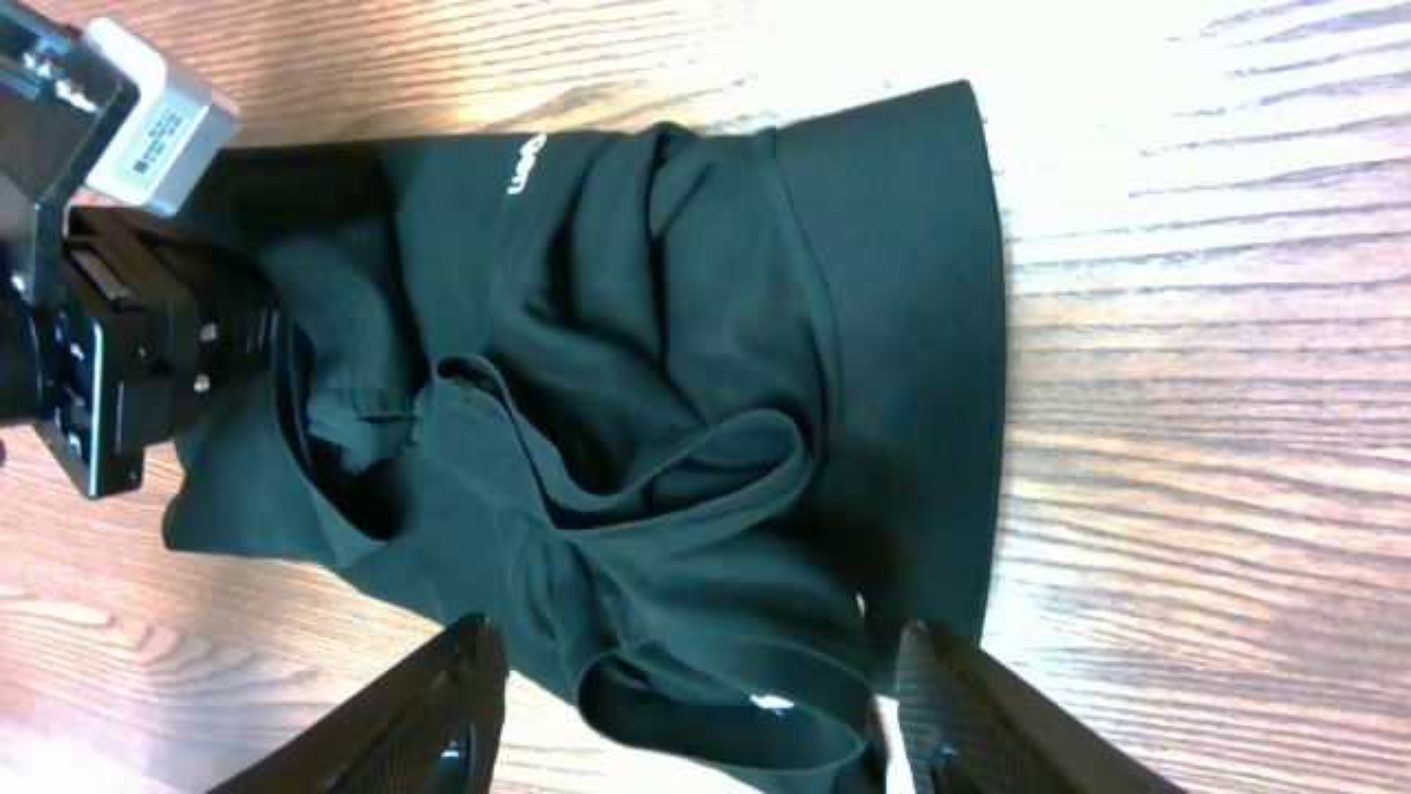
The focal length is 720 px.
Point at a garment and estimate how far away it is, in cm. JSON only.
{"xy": [614, 426], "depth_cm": 23.9}
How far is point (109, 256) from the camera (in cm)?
21.5
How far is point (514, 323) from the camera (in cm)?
22.9
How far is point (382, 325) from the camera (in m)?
0.29
